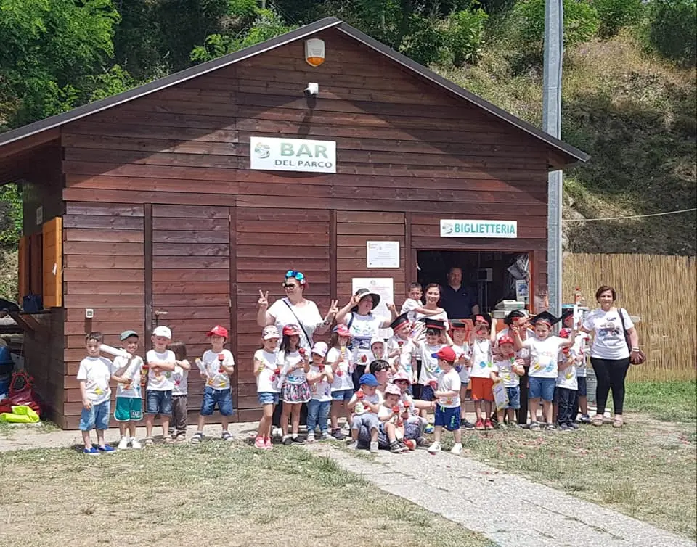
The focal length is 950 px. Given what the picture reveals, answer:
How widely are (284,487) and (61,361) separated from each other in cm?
440

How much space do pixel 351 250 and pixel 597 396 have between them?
366 cm

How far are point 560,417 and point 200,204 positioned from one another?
5124mm

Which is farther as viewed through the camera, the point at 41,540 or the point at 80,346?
the point at 80,346

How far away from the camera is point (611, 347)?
38.8ft

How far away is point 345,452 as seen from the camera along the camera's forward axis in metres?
9.81

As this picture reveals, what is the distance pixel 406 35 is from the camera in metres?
31.3

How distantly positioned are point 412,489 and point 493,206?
5947 millimetres

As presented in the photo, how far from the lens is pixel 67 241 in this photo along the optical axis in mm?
11047

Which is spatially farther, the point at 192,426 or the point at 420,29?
the point at 420,29

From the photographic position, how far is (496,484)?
8.40 meters

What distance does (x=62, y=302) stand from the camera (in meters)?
11.0

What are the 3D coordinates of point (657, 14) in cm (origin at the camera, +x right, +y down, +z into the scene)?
(1014, -852, 3128)

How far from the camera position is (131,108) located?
11.4m

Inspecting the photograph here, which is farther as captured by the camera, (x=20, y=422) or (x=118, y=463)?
(x=20, y=422)

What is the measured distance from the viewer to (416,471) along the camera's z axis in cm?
888

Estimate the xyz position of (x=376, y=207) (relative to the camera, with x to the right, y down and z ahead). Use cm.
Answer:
(37, -88, 1257)

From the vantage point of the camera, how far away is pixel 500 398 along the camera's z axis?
11375 millimetres

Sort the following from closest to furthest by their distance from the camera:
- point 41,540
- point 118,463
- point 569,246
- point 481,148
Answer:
point 41,540, point 118,463, point 481,148, point 569,246

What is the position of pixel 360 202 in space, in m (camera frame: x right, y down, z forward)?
(0.16, -0.93, 12.49)

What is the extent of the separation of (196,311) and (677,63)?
25.8 metres

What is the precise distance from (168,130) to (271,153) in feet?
4.37

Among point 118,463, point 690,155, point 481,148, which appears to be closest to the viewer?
point 118,463
